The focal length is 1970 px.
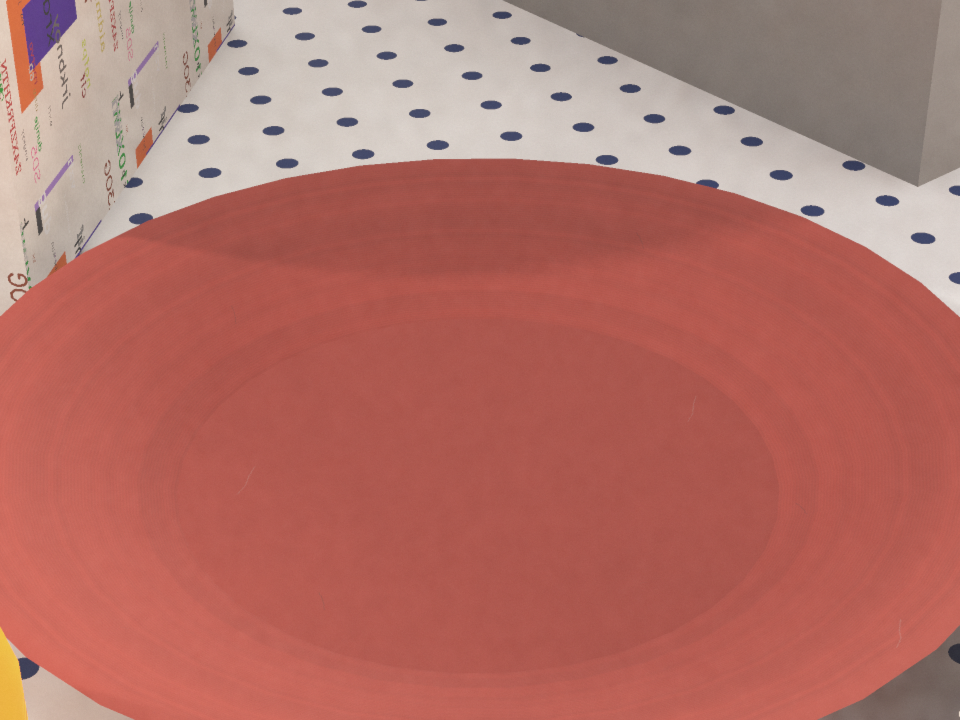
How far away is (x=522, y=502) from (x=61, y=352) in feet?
0.29

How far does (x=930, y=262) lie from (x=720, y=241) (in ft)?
0.17

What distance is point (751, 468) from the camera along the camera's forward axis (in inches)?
13.70

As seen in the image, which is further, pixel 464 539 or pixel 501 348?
pixel 501 348

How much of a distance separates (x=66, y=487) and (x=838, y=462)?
0.13 meters

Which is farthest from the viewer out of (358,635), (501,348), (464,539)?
(501,348)

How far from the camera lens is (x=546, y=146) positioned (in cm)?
46.5

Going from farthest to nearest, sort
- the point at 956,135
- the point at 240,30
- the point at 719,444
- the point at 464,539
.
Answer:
the point at 240,30 > the point at 956,135 > the point at 719,444 > the point at 464,539

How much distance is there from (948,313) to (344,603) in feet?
0.42

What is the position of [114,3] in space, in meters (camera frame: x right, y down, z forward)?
(-0.080, -0.078, 0.429)

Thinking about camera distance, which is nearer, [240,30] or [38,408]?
[38,408]

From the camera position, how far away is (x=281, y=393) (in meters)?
0.37

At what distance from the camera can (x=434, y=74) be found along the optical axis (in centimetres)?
50.0

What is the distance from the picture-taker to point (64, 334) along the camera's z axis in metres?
0.36

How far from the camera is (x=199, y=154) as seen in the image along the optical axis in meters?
0.46

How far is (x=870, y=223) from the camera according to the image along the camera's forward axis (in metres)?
0.43

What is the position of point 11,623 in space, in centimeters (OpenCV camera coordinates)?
(-6.9, 3.9, 28.9)

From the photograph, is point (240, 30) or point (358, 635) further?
point (240, 30)

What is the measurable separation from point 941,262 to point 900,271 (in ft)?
0.15

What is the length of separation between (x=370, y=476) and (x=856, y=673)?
10.1 centimetres

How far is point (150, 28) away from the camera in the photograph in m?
0.46

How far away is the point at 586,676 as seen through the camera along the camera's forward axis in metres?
0.30

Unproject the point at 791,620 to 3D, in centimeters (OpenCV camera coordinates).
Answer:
(4.8, 4.0, 30.3)
